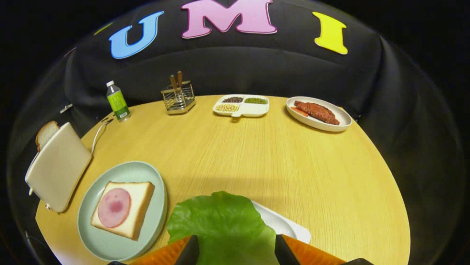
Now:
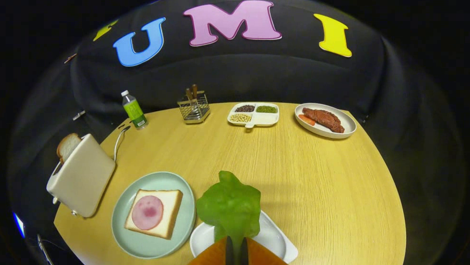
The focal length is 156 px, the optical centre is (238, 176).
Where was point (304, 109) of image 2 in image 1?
[296, 102]
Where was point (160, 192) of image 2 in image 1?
[129, 184]
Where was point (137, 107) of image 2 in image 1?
[120, 98]
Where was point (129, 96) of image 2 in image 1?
[114, 87]
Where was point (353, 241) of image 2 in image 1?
[358, 244]
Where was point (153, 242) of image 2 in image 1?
[119, 242]
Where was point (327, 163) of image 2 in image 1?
[323, 156]
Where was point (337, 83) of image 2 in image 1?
[330, 79]
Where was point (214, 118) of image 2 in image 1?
[198, 109]
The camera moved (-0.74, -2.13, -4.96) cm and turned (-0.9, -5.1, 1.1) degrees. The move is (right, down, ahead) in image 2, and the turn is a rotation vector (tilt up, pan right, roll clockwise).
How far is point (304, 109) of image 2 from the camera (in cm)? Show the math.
In image 1: (296, 102)
Lens distortion: too large to triangulate
Depth ≈ 45.5 cm
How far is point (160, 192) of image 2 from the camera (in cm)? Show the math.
In image 1: (129, 184)
Lens distortion: too large to triangulate
Depth ≈ 28.3 cm
